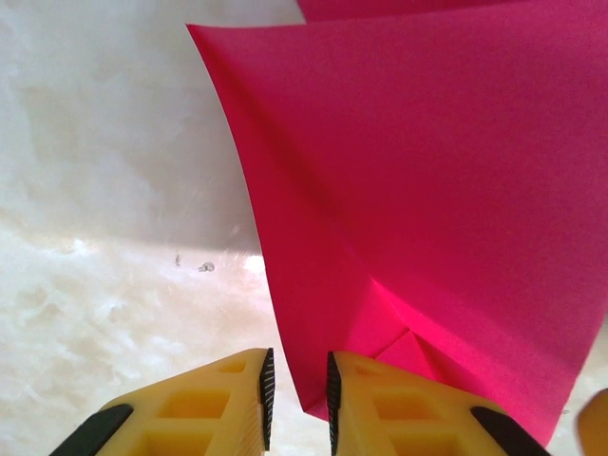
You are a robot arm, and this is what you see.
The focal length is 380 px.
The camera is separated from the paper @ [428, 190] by 10.7 cm.
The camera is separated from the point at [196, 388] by 7.1 cm.
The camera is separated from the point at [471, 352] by 12.6 cm.
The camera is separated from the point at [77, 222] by 12.3 cm.
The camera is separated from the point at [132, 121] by 10.8 cm.
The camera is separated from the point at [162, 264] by 12.6 cm.
